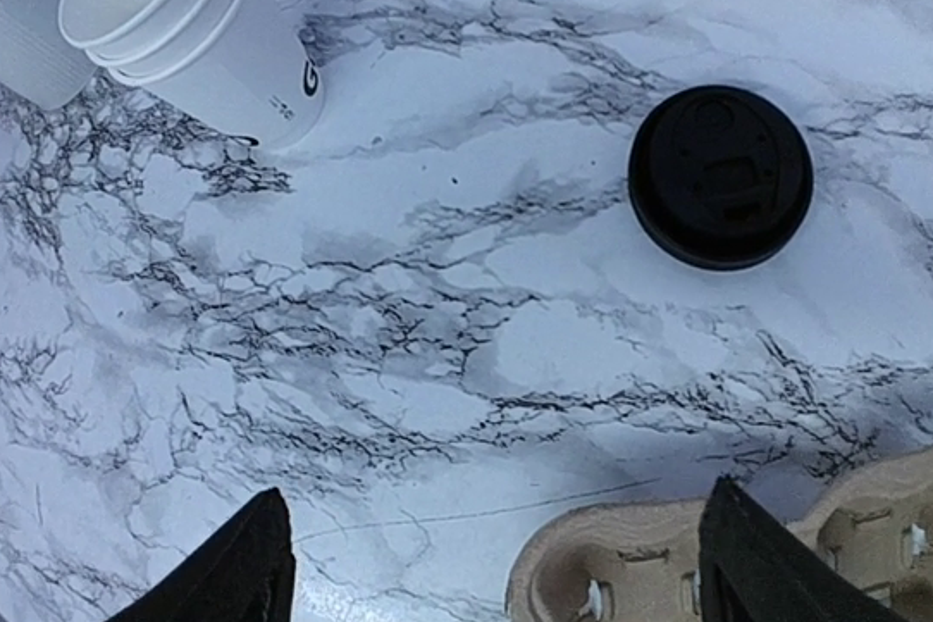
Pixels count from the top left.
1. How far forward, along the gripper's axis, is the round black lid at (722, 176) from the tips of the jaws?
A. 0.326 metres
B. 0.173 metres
B
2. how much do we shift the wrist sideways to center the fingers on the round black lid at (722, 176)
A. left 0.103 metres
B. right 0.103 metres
B
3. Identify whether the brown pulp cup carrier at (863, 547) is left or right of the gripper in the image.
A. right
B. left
A
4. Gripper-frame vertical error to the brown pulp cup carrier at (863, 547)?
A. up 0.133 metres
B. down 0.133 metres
B
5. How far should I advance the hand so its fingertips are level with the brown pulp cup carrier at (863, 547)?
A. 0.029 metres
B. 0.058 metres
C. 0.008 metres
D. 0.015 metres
B
